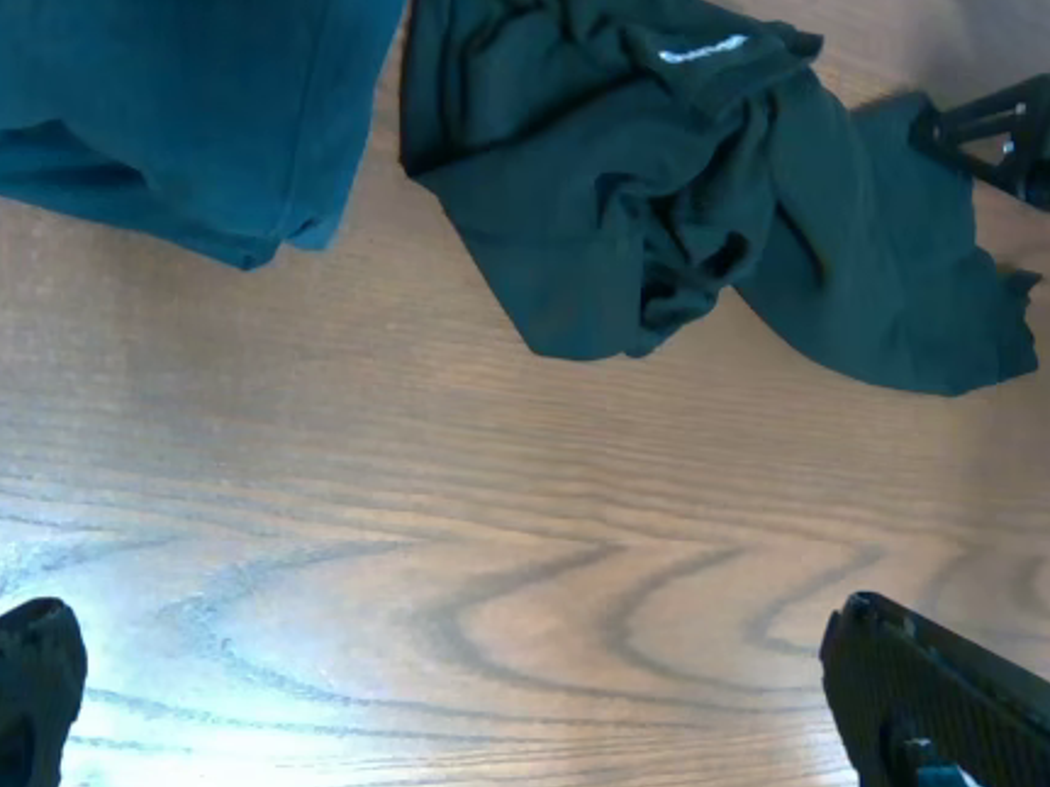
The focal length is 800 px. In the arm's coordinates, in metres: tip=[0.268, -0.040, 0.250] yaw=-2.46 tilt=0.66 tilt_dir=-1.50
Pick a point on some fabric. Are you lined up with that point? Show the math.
Fabric: pixel (113, 67)
Going straight down, the gripper lands at: (202, 473)
Gap right in the picture ≈ -0.040 m
Gap up in the picture ≈ 0.133 m
Picture right, in the arm's axes = (cos(yaw), sin(yaw)) = (cos(-2.46), sin(-2.46)) = (-0.777, -0.630)
Picture up, in the arm's axes = (-sin(yaw), cos(yaw)) = (0.630, -0.777)
Move = gap right * picture right + gap up * picture up = -0.040 * (-0.777, -0.630) + 0.133 * (0.630, -0.777) = (0.115, -0.078) m
Goal = tip + move = (0.268, -0.040) + (0.115, -0.078) = (0.383, -0.118) m
Length of the move = sqrt(0.115^2 + (-0.078)^2) = 0.139 m
Lined up (within 0.02 m)? 0.139 >= 0.02, so no
